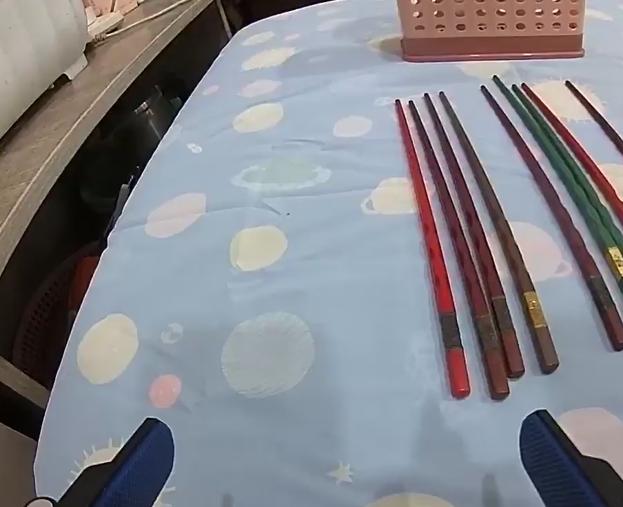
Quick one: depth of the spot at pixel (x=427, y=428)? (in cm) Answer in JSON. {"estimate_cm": 15.8}
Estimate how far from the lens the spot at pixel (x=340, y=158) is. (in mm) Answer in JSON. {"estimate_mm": 286}
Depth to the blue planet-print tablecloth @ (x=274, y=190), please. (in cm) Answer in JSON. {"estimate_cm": 28.0}
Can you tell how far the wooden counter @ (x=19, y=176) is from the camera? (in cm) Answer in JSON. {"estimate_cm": 27.9}
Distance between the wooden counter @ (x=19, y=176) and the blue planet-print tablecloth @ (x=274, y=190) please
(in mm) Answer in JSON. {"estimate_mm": 212}
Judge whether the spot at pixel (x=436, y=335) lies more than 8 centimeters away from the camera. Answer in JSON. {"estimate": true}
